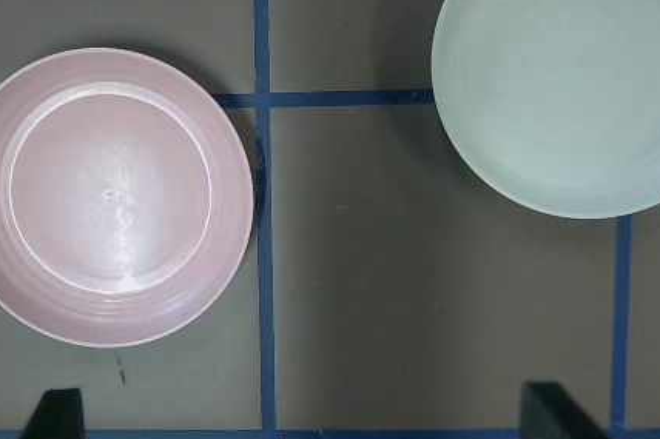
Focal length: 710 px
the pink plate at (102, 196) left/right from fingers (cm): left 11.2
forward gap from the fingertips along the gripper's axis to the pink plate at (102, 196) (cm): 33.6
